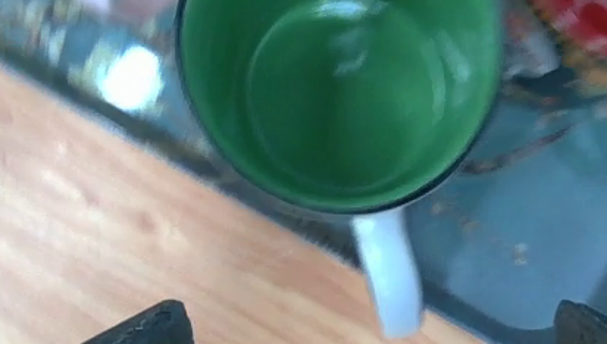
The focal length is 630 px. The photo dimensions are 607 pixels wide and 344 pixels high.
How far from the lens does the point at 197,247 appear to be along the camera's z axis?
315 millimetres

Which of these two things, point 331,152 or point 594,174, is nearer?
point 331,152

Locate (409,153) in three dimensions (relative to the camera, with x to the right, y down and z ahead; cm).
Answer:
(3.8, -0.6, 22.3)

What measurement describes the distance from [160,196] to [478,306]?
16.5cm

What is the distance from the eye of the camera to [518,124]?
0.302 m

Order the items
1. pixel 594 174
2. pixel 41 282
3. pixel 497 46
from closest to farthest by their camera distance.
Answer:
pixel 497 46 < pixel 594 174 < pixel 41 282

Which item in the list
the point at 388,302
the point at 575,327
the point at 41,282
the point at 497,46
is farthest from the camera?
the point at 41,282

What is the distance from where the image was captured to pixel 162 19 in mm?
315

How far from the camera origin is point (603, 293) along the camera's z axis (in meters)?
0.294

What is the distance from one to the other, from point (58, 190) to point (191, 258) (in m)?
0.072

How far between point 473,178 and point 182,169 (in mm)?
141

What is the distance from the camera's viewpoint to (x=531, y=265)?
299 millimetres

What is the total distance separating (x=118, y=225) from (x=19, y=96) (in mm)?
77

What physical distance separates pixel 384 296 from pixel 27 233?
0.194 meters

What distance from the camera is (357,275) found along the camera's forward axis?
308 mm

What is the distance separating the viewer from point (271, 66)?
0.229m

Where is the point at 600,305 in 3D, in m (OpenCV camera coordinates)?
(0.147, 0.065, 0.292)

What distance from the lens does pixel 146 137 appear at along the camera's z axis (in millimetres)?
316

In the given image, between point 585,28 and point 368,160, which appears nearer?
point 585,28

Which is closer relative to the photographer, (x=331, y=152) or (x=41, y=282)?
(x=331, y=152)

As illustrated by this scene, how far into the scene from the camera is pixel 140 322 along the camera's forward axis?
129 mm

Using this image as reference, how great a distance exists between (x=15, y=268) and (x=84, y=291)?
0.115ft

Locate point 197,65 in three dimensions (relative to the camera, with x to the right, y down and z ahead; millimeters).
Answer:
(-31, -32, 202)
